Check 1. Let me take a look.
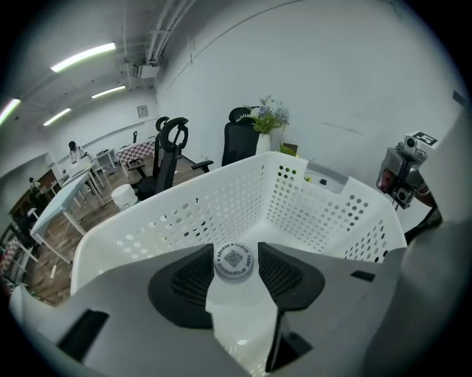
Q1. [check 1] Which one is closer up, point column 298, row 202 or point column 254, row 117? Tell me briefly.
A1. Closer: point column 298, row 202

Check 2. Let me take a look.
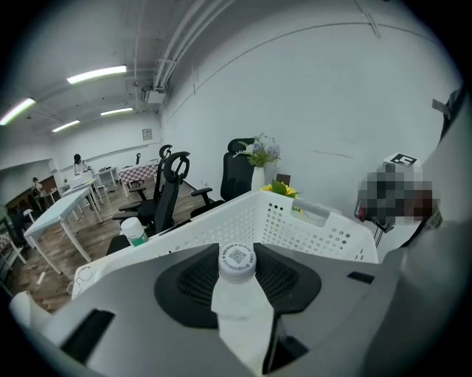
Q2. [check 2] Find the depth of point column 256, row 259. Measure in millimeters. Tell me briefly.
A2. Looks like 86 mm.

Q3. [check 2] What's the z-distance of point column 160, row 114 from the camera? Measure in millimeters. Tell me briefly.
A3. 4006 mm from the camera.

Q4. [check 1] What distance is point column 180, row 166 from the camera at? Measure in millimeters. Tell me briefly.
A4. Approximately 2747 mm.

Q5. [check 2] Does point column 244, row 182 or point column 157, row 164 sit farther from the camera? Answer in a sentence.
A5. I think point column 157, row 164.

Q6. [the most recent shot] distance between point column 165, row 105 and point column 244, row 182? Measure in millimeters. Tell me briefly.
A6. Estimated: 4721 mm.

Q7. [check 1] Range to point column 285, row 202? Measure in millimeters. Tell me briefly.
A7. Around 254 mm.

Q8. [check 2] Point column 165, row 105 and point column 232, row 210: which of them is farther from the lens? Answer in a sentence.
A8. The farther one is point column 165, row 105.

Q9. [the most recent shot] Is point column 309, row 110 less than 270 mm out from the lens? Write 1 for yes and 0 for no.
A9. 0

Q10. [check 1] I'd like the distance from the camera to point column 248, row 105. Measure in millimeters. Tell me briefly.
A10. Looks like 964 mm.

